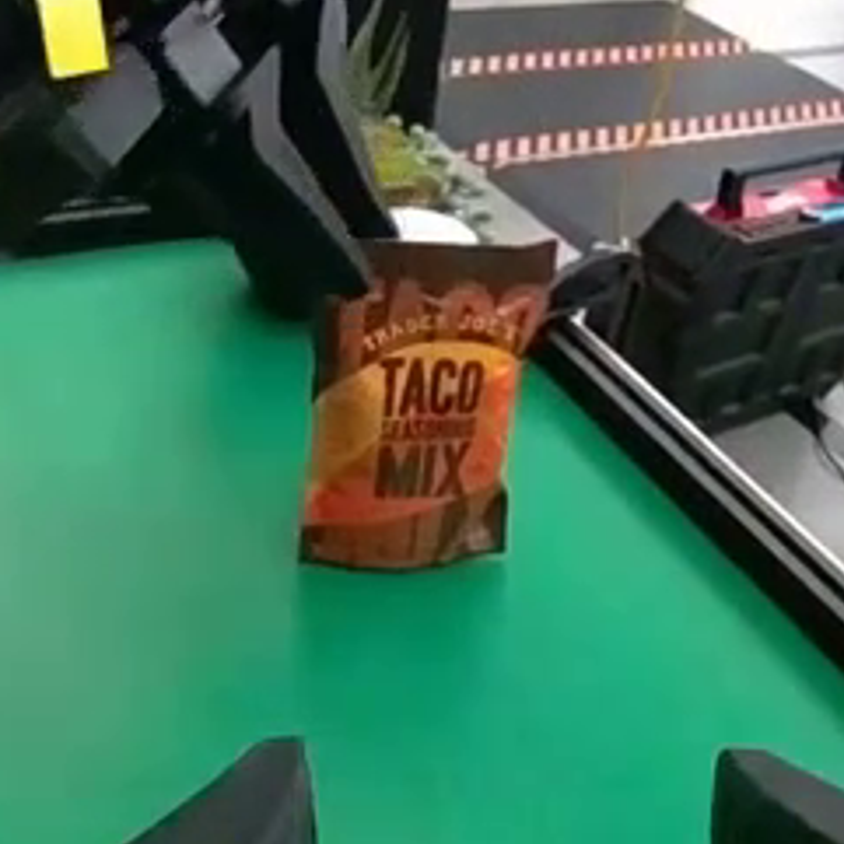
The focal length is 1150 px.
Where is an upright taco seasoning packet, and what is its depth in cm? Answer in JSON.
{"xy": [418, 411], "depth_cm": 37.4}
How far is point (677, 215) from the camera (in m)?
1.903
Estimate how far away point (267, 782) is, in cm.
9.5
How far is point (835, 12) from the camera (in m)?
4.256
